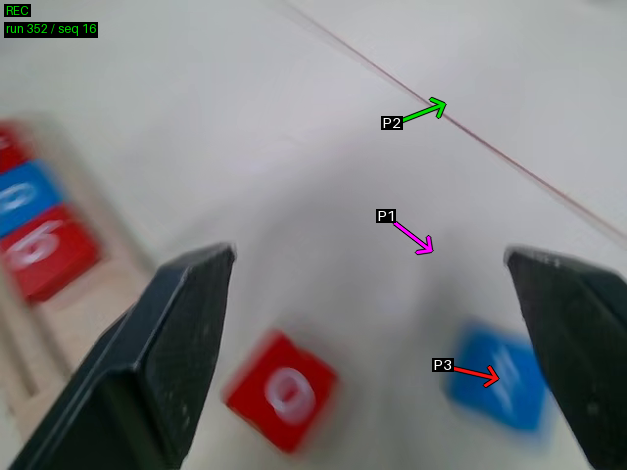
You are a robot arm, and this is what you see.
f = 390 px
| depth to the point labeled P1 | 154 mm |
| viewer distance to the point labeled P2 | 193 mm |
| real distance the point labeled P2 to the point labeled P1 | 84 mm |
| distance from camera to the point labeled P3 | 118 mm |
